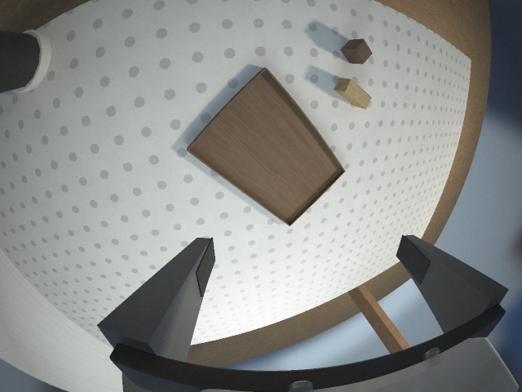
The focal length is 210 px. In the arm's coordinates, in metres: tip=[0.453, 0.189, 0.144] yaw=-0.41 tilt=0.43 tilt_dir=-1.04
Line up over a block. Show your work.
Block: pixel (352, 92)
Going straight down, the gripper lands at: (227, 130)
Gap right in the image ≈ 0.193 m
Gap up in the image ≈ 0.060 m
Image right, in the arm's axes = (cos(yaw), sin(yaw)) = (cos(-0.41), sin(-0.41)) = (0.917, -0.399)
Image up, in the arm's axes = (-sin(yaw), cos(yaw)) = (0.399, 0.917)
Move = gap right × image right + gap up × image up = 0.193 × (0.917, -0.399) + 0.060 × (0.399, 0.917) = (0.201, -0.022) m
Goal = tip + move = (0.453, 0.189) + (0.201, -0.022) = (0.654, 0.167) m
Length of the move = √(0.201² + (-0.022)²) = 0.202 m
Already lined up (within 0.02 m)? 0.202 ≥ 0.02, so no
